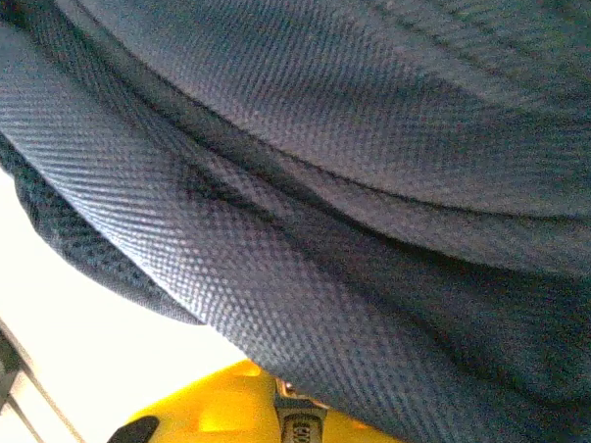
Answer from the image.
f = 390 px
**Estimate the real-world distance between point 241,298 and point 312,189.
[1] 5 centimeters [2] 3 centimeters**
[2] 3 centimeters

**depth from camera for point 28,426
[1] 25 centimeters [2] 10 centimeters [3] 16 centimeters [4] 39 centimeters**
[1] 25 centimeters

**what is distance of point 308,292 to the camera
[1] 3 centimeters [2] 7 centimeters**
[2] 7 centimeters

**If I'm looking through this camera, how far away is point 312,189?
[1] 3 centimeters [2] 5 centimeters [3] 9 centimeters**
[3] 9 centimeters

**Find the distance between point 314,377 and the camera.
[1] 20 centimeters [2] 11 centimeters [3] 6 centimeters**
[3] 6 centimeters

